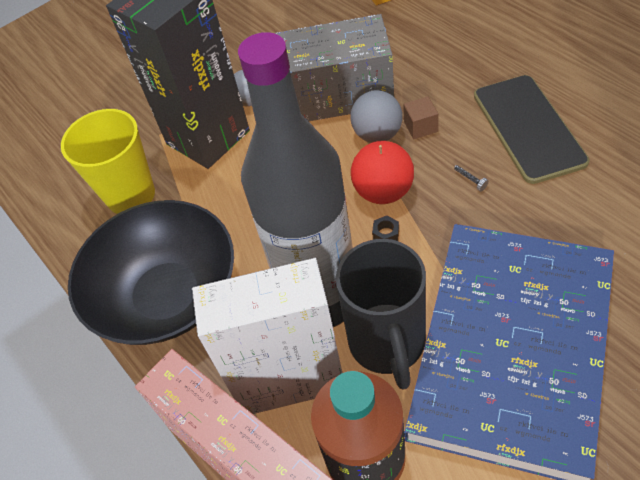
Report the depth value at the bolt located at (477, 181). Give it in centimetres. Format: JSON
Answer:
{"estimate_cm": 72.3}
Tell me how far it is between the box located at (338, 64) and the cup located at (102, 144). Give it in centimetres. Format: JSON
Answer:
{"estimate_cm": 26.7}
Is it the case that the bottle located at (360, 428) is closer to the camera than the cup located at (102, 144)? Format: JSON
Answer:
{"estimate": true}
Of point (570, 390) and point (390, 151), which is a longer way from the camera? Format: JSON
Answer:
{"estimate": "point (390, 151)"}
